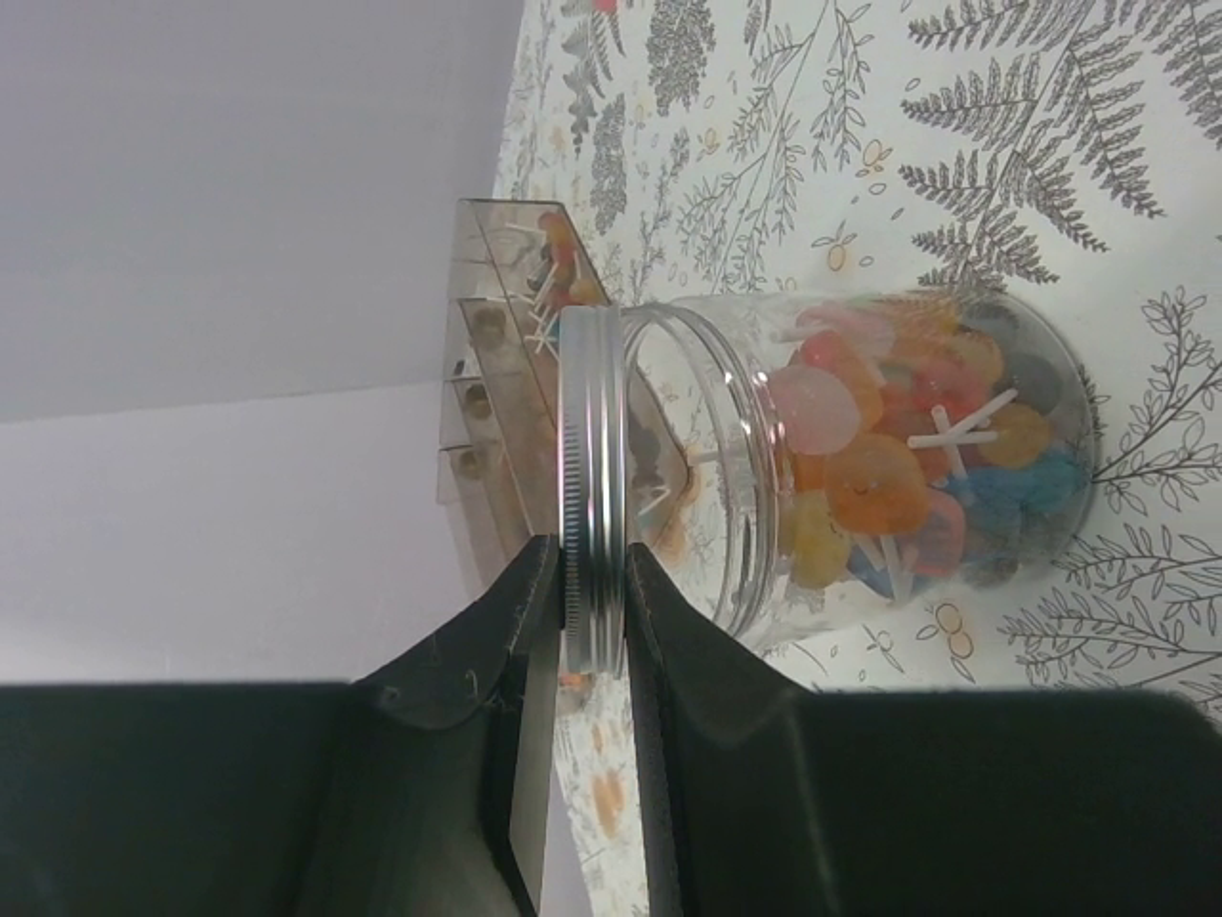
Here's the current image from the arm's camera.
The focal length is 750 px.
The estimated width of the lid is 1.2 cm.
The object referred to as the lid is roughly 7.0 cm long.
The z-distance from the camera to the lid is 13.6 cm.
